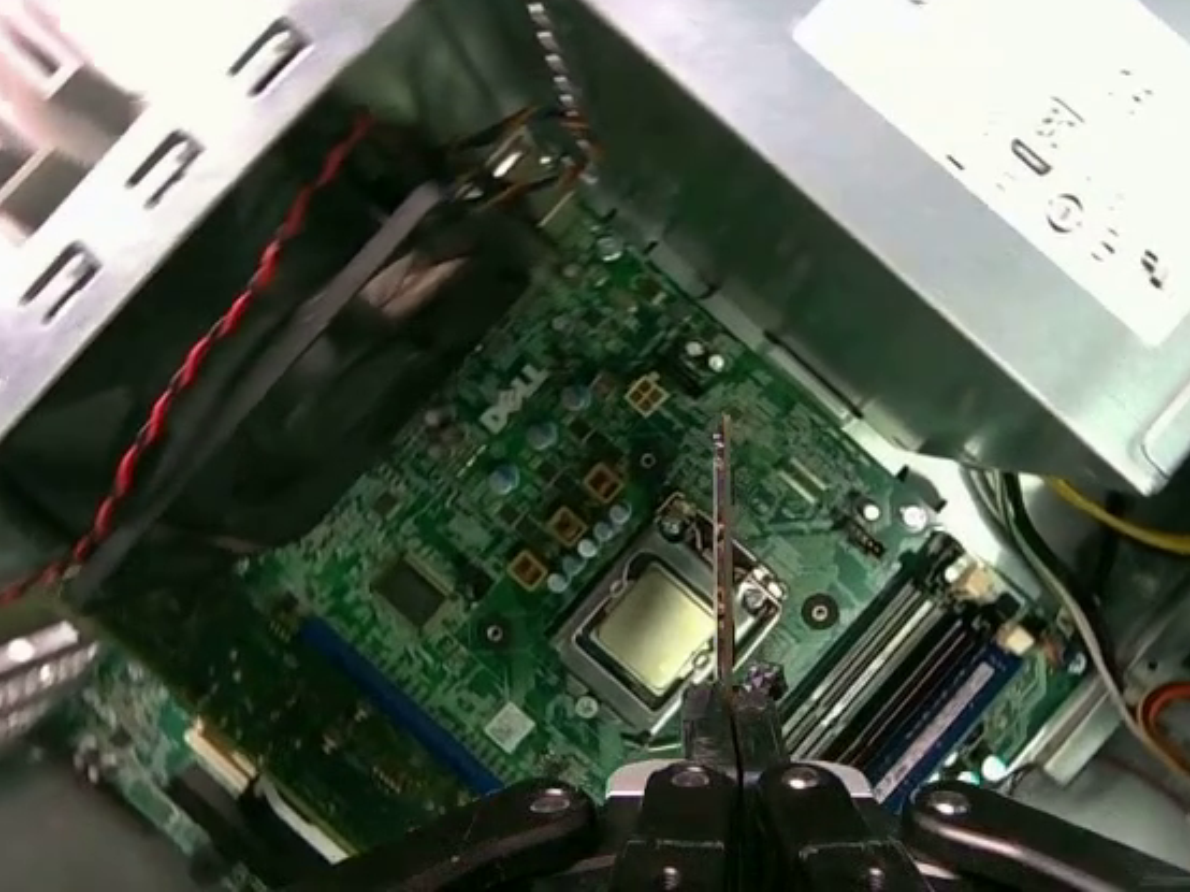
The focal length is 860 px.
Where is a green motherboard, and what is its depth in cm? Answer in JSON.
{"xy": [499, 592], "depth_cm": 27.8}
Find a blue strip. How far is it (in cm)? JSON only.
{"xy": [318, 635], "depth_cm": 27.1}
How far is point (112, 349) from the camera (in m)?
0.131
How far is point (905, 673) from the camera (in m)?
0.273
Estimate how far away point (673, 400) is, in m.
0.280
